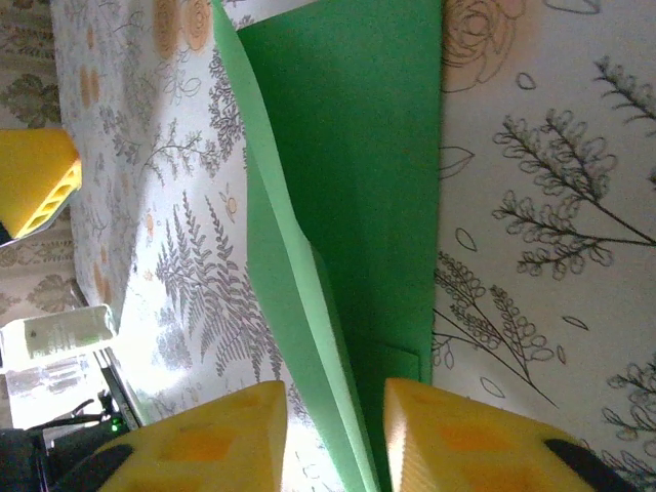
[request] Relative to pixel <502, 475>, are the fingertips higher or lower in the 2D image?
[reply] higher
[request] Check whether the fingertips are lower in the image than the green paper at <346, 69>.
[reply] yes
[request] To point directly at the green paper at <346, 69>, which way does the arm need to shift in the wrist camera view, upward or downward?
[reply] up
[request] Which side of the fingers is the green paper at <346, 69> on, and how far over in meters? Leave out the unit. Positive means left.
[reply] -0.004
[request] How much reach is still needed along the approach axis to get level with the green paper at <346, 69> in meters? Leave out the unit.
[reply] 0.057
